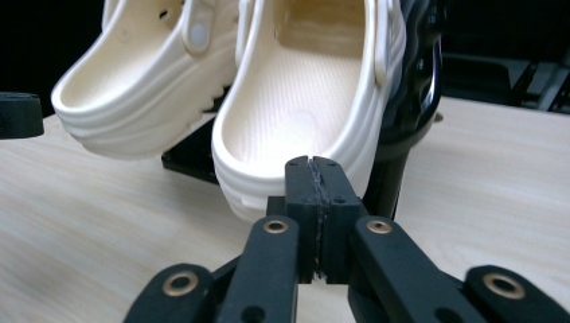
**Question:** depth of the point at 92,85
Answer in a sentence.
**Answer:** I'd estimate 0.219 m.

**Question:** Is it the case that the point at 546,35 lies farther from the camera than the point at 192,183?
**Answer:** Yes

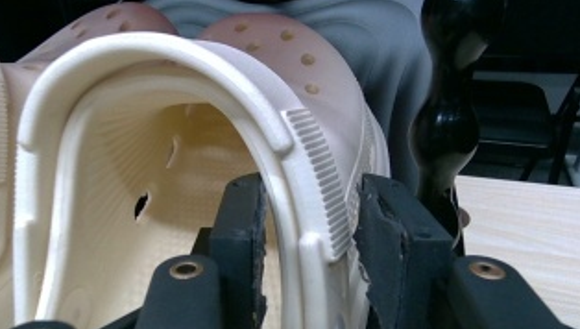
**Question:** depth of the point at 24,291
Answer in a sentence.
**Answer:** I'd estimate 0.115 m.

**Question:** Is it the case that the point at 481,246 lies farther from the camera than the point at 516,167?
**Answer:** No

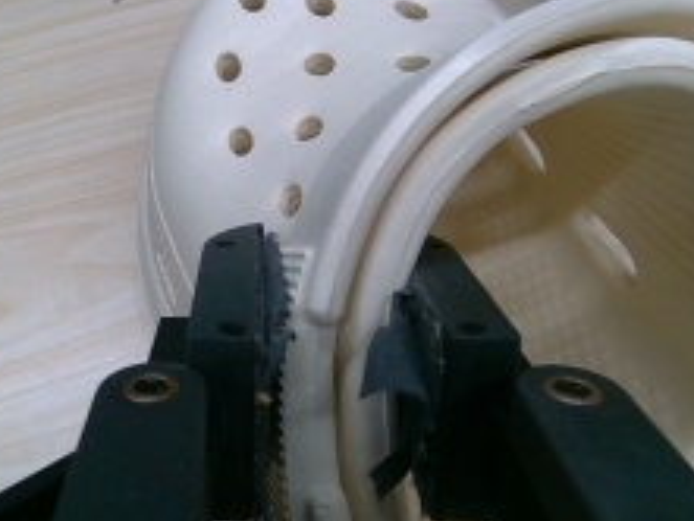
**Question:** depth of the point at 168,4
Answer in a sentence.
**Answer:** I'd estimate 0.271 m.

**Question:** Is it the case that the point at 384,453 lies farther from the camera than the point at 4,4?
**Answer:** No

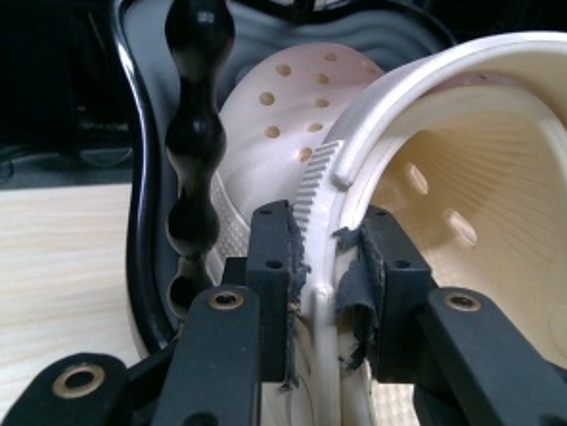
**Question:** depth of the point at 259,37
Answer in a sentence.
**Answer:** I'd estimate 0.299 m.

**Question:** Is it the case that the point at 338,144 lies farther from the camera than the point at 523,169?
**Answer:** No

